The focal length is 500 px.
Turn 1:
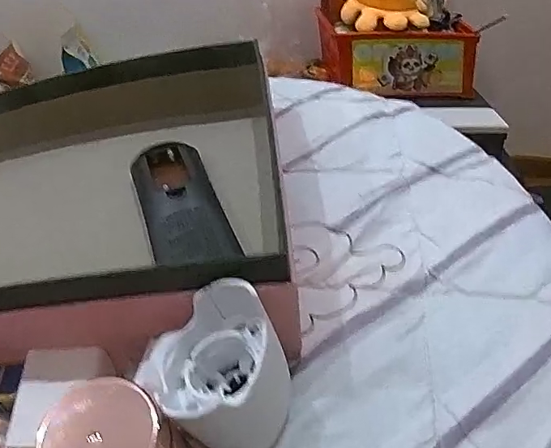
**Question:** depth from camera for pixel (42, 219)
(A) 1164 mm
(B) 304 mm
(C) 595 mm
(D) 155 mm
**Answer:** B

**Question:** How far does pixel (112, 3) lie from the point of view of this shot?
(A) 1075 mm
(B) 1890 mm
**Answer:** A

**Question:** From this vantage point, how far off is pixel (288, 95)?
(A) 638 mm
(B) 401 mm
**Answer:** B

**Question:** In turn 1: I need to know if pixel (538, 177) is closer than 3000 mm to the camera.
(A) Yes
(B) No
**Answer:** A

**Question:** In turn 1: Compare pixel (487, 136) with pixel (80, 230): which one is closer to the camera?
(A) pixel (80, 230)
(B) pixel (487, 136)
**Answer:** A

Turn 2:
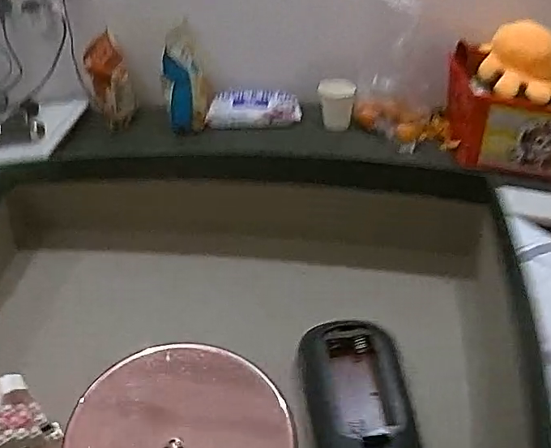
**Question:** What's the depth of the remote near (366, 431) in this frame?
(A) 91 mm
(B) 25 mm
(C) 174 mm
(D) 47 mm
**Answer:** C

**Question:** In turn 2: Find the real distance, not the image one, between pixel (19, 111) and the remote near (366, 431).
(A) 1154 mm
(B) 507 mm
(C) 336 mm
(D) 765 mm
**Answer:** A

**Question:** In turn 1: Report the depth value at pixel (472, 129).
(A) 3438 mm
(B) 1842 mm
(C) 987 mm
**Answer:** C

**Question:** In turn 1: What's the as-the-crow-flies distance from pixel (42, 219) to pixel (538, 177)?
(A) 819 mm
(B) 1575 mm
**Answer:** B

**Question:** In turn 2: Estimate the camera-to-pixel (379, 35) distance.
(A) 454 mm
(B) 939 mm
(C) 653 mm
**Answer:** B

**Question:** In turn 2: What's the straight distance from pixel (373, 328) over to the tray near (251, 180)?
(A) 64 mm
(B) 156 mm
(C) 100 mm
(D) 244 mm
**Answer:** C

